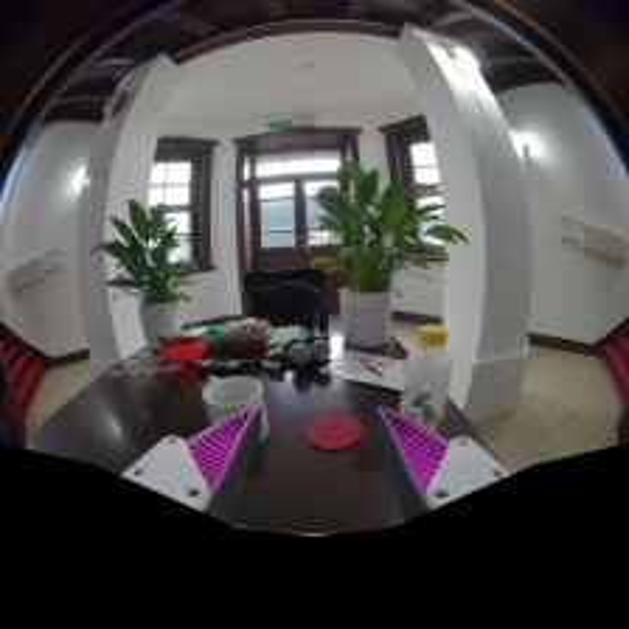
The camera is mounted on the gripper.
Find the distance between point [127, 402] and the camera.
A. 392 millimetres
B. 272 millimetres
A. 392 millimetres
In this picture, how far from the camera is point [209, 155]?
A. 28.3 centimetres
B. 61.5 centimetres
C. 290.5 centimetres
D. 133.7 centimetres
C. 290.5 centimetres
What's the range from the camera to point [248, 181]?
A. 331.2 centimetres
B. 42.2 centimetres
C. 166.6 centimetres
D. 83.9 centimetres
A. 331.2 centimetres
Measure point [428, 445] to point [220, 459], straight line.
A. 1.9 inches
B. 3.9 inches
B. 3.9 inches
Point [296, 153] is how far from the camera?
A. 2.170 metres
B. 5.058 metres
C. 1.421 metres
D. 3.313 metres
D. 3.313 metres
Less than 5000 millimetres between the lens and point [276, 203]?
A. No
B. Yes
B. Yes
